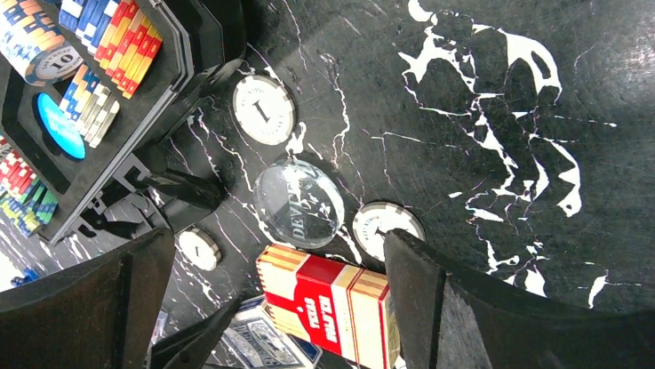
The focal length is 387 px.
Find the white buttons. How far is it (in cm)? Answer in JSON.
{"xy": [262, 109], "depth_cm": 20.9}
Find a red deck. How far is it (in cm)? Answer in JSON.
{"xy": [329, 303], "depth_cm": 23.6}
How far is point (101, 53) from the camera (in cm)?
16.0
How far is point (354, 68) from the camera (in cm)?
17.4
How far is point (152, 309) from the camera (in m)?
0.127
